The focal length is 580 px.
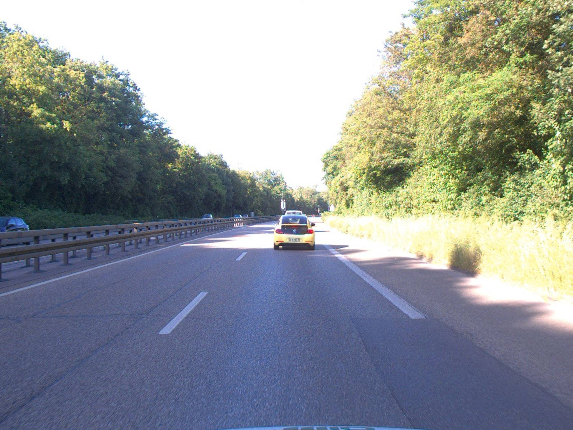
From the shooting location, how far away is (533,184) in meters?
20.4

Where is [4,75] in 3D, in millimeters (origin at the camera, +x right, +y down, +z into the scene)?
(-26545, -12566, 54973)

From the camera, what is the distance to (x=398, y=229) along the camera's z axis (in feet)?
92.4

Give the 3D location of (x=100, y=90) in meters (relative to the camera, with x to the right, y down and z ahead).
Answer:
(-23.78, -15.19, 74.49)

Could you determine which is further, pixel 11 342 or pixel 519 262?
pixel 519 262

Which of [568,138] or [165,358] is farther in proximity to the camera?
[568,138]

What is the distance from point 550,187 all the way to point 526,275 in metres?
7.68

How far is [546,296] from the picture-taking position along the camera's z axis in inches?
439

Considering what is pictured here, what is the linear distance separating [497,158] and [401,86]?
1462 cm

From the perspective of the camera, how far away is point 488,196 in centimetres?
2549

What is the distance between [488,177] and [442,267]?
1011 cm

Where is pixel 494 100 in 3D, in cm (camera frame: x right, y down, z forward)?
(767, -403, 2116)

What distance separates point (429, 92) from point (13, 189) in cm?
3645

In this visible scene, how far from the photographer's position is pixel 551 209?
1814cm

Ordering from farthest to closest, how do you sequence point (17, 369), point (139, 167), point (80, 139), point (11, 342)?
point (139, 167)
point (80, 139)
point (11, 342)
point (17, 369)

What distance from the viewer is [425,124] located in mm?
29132

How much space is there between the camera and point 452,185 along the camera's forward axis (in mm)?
29821

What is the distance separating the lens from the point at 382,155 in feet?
129

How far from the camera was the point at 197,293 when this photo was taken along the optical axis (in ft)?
35.6

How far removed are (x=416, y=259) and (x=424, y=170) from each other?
17118mm

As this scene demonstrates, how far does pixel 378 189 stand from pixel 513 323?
41.9 meters

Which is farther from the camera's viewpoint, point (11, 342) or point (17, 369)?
point (11, 342)

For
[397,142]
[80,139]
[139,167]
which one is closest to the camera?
[397,142]
